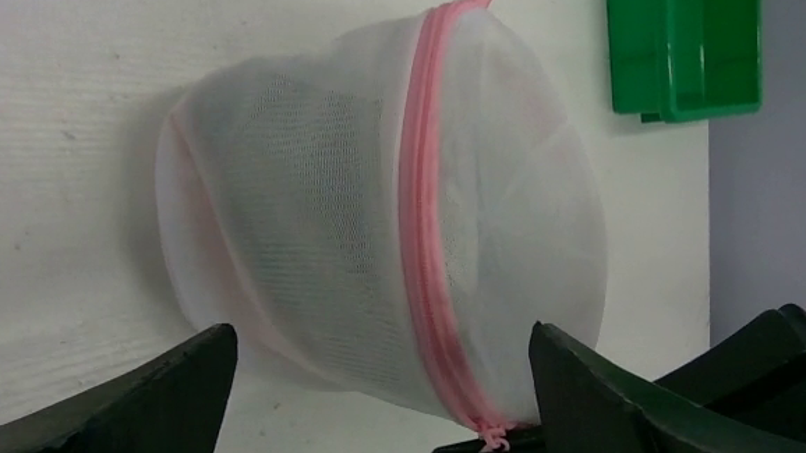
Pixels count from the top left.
Q: Along the approach axis only, how far from the fingertips to the laundry bag at [378, 201]?
a. 0.062 m
b. 0.029 m
c. 0.287 m
d. 0.134 m
A: b.
Q: What's the sideways correction so the jaws line up with the laundry bag at [378, 201], in metres?
A: Left: 0.003 m.
